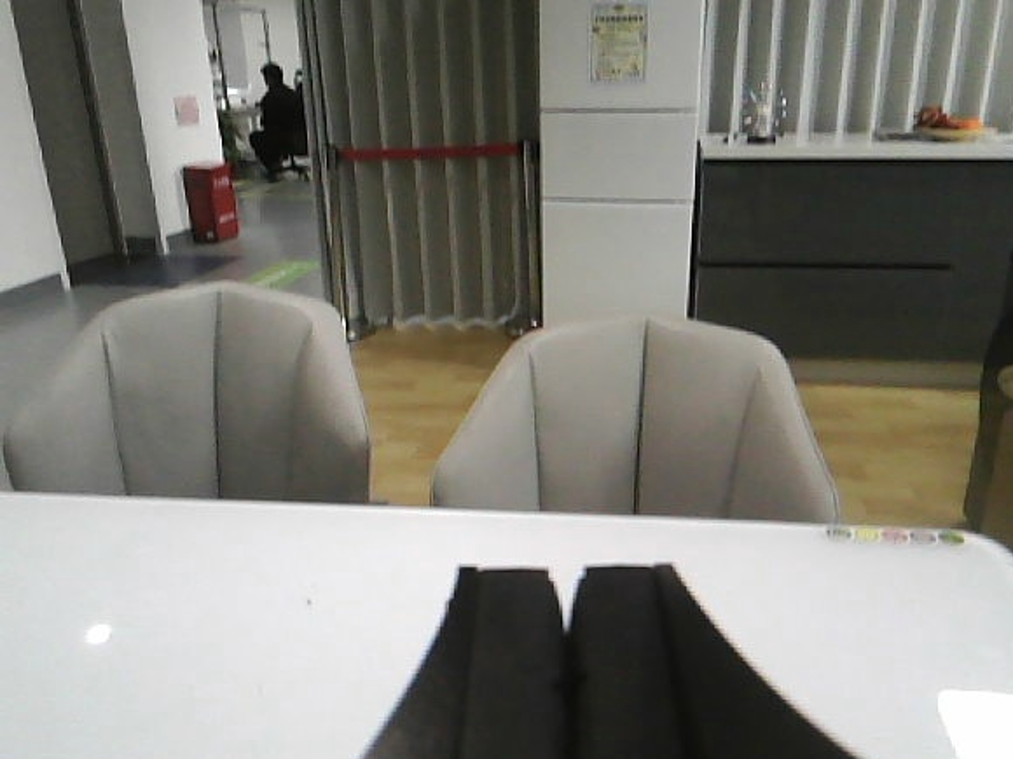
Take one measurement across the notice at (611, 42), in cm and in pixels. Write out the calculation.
Physical size ≈ 19.7 cm
Endpoints: (591, 42), (647, 42)
Apparent size = 647 - 591 = 56 px
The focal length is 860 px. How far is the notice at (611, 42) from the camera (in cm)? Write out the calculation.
Distance from the camera = focal length × physical size / apparent size = 860 × 19.7 / 56 = 302.5 cm
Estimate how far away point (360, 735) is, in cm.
63.9
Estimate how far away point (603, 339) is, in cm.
110.8
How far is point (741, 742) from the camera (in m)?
0.080
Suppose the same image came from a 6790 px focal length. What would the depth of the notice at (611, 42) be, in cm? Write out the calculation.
Distance from the camera = focal length × physical size / apparent size = 6790 × 19.7 / 56 = 2388.6 cm
